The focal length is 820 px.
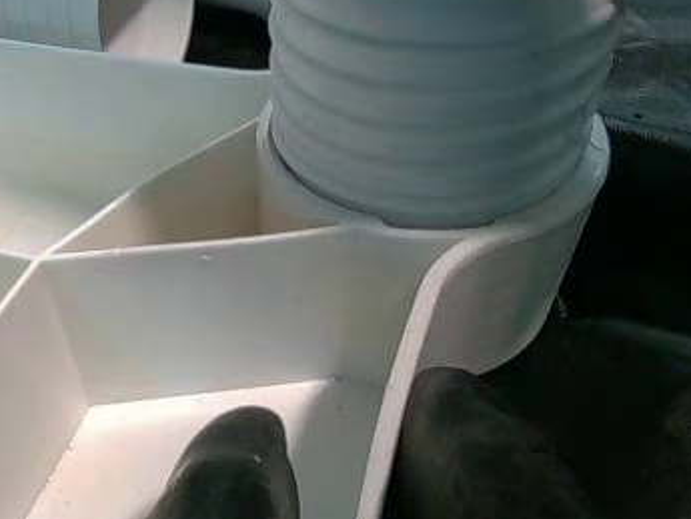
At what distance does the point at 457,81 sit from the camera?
96 millimetres

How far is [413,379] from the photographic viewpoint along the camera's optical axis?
9.8 cm

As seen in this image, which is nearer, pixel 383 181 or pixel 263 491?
pixel 263 491

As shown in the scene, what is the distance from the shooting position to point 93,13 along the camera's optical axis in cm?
15.7

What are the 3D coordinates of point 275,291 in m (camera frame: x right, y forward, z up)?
(-0.010, 0.116, -0.005)

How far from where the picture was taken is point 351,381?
129 millimetres

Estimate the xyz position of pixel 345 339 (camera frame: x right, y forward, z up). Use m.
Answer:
(0.000, 0.124, -0.012)

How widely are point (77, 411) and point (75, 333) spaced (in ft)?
0.050

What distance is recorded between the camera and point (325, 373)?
0.426 feet

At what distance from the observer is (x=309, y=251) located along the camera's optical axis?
0.107 m

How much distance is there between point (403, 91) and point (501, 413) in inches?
1.52

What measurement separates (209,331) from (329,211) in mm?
27

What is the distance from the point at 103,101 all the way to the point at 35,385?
5.7cm

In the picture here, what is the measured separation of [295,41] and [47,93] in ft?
0.221

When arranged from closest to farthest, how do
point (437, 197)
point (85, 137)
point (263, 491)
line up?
point (263, 491) < point (437, 197) < point (85, 137)

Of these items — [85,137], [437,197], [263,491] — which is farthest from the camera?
[85,137]

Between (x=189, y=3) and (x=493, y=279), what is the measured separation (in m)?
0.108

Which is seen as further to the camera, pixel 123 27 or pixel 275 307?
pixel 123 27

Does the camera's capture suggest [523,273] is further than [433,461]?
Yes

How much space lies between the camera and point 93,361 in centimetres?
12.5

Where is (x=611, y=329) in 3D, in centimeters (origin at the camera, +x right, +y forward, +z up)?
(4.2, 13.2, -1.1)

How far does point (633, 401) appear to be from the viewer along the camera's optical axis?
0.120m

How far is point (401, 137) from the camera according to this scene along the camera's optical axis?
102 mm
